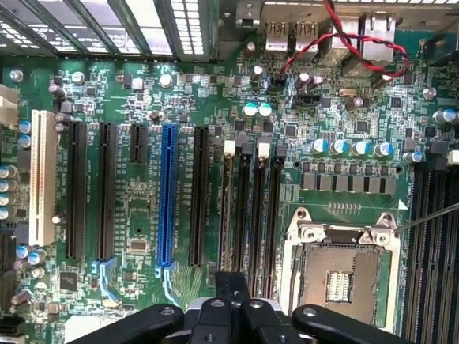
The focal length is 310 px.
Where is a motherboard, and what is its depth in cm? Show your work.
Position in the image: (164, 174)
Edge pixels: (2, 205), (412, 179)
Apparent size = sqrt((412 - 2)^2 + (205 - 179)^2) = 411 px
Physical size: about 27.2 cm
Depth = focal length * physical size / apparent size = 310 * 27.2 / 411 = 20.5 cm
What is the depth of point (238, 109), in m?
0.203
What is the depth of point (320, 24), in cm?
18.2
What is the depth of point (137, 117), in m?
0.206
